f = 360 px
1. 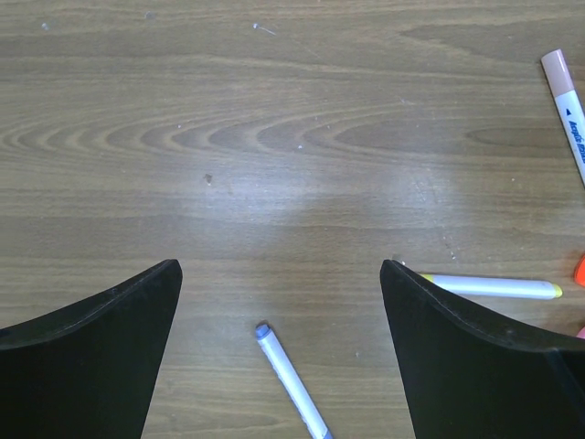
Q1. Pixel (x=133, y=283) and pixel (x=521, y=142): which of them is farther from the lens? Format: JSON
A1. {"result": "pixel (x=521, y=142)"}

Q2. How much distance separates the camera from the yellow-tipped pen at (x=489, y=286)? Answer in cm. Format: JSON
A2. {"result_cm": 25.5}

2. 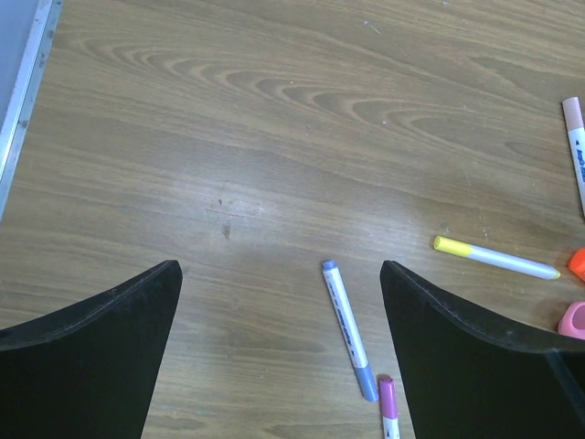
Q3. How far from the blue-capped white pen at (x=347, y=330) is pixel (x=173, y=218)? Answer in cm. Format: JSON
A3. {"result_cm": 17.3}

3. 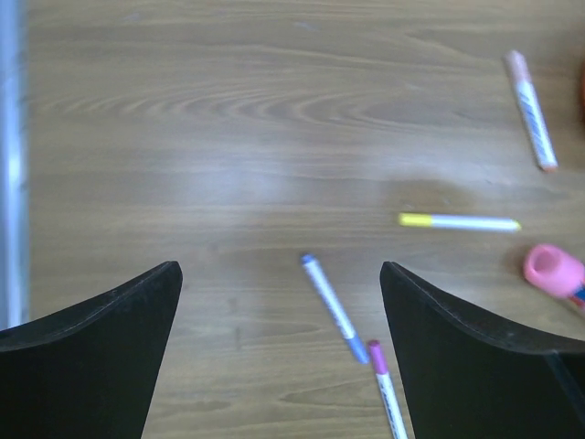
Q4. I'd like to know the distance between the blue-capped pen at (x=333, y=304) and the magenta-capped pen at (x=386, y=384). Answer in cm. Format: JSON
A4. {"result_cm": 10.0}

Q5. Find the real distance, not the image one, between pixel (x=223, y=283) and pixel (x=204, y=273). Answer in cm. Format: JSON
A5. {"result_cm": 2.1}

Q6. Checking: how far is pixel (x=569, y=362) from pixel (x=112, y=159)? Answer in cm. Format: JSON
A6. {"result_cm": 36.1}

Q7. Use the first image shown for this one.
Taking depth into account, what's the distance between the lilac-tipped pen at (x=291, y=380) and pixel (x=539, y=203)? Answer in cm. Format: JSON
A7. {"result_cm": 22.3}

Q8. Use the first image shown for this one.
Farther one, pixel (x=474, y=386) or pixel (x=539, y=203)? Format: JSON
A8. {"result": "pixel (x=539, y=203)"}

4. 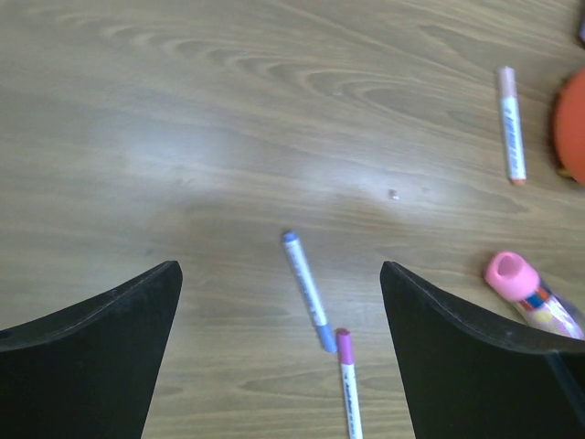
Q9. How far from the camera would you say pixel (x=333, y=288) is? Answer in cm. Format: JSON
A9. {"result_cm": 34.4}

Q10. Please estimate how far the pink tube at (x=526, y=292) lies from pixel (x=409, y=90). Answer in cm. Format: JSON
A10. {"result_cm": 23.5}

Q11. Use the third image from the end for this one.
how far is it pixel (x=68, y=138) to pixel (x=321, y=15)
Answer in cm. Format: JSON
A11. {"result_cm": 24.2}

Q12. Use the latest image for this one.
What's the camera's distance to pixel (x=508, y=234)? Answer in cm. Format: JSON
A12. {"result_cm": 39.7}

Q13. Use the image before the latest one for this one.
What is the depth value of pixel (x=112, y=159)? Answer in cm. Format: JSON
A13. {"result_cm": 33.3}

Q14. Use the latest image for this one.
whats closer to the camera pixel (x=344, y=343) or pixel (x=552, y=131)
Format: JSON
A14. {"result": "pixel (x=344, y=343)"}

